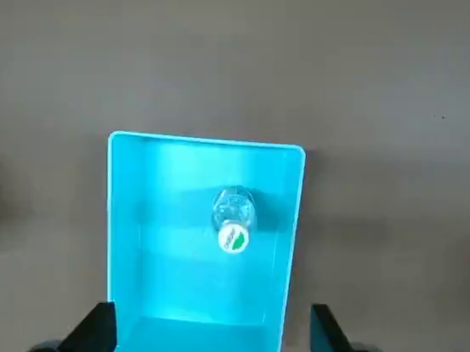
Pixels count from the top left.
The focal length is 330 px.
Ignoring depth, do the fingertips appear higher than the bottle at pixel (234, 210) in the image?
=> no
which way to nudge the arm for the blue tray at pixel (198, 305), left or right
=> left
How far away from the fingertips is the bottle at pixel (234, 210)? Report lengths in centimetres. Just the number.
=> 25.1
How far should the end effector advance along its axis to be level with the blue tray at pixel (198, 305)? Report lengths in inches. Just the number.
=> 15.0
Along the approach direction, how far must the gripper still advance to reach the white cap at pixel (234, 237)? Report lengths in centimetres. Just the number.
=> 19.3
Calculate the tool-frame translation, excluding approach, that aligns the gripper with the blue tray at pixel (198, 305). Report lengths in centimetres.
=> left by 5.6, down by 17.5
